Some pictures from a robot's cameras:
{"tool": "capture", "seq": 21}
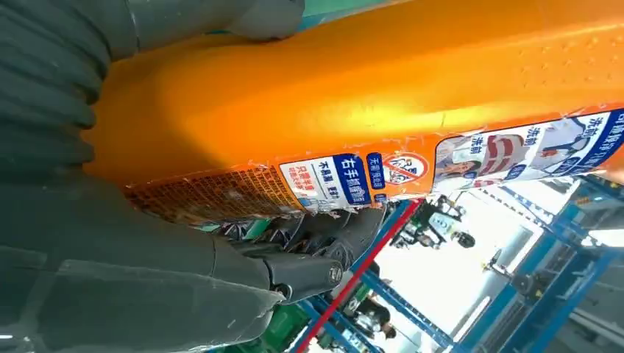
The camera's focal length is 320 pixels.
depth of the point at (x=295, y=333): 9.2 ft
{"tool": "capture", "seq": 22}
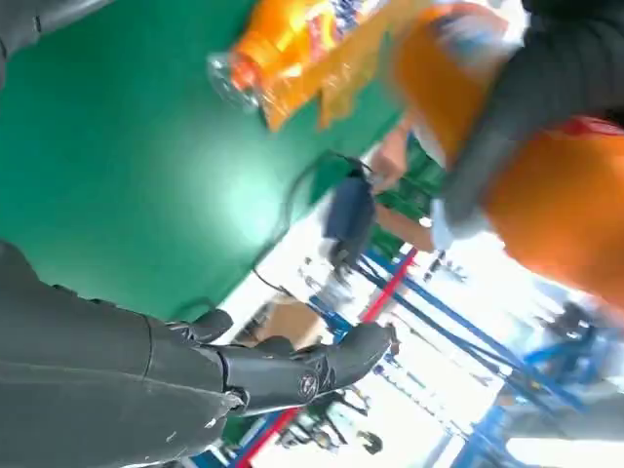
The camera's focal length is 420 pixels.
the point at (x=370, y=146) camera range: 3.0 ft
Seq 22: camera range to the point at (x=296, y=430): 12.2 ft
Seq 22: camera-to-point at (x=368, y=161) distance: 3.1 ft
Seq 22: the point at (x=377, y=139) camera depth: 3.0 ft
